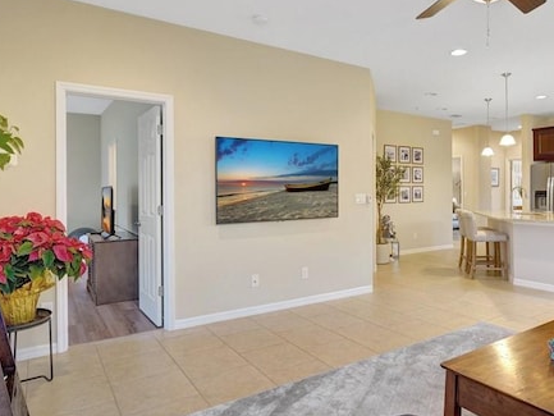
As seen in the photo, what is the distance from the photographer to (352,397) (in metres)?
2.52

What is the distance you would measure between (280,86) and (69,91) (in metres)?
1.97

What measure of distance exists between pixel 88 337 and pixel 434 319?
10.5 ft

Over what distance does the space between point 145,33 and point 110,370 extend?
2.79 metres

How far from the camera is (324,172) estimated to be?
4785 millimetres

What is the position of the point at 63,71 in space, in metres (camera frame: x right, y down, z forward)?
(-1.67, -1.08, 3.62)

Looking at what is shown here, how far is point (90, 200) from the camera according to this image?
875 cm

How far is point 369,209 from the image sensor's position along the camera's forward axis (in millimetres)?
5185

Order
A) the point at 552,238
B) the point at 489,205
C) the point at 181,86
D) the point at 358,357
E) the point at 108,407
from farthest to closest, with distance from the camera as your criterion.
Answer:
the point at 489,205 > the point at 552,238 > the point at 181,86 > the point at 358,357 > the point at 108,407

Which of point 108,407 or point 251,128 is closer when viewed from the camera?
point 108,407

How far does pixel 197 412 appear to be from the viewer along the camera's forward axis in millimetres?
2469

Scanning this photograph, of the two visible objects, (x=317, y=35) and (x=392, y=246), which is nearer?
(x=317, y=35)

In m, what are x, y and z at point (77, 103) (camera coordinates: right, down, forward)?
(-3.21, -1.71, 7.39)

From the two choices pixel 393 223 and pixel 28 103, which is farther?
pixel 393 223

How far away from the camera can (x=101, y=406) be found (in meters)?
2.65

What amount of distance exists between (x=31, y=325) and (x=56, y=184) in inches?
49.5

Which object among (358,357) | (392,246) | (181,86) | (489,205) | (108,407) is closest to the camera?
(108,407)

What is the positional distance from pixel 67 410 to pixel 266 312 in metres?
2.14

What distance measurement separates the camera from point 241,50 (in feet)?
14.2

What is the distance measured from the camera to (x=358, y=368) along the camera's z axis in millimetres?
2926

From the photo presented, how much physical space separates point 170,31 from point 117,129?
3351mm

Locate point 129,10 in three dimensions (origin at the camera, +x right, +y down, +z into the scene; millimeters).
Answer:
(-1220, -1662, 3788)

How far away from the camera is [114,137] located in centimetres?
716
